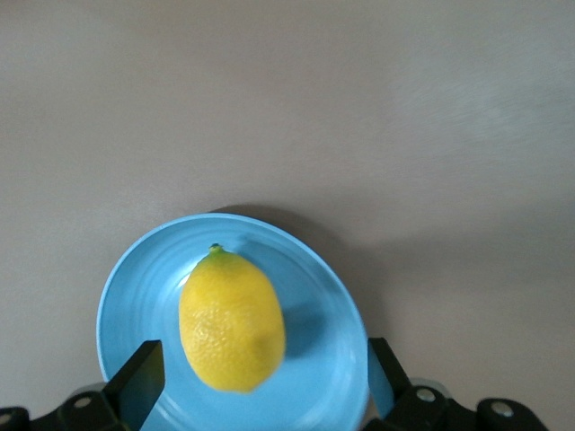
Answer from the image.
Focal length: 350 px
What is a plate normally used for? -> Holding or serving food
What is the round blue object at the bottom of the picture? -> It is a blue plate.
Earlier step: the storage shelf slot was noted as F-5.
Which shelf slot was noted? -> F-5
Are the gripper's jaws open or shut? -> Open
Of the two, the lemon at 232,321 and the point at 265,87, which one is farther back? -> the point at 265,87
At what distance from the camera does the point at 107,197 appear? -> approx. 268 mm
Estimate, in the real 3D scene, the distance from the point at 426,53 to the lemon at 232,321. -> approx. 194 mm
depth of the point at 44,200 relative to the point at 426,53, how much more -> approx. 71 mm
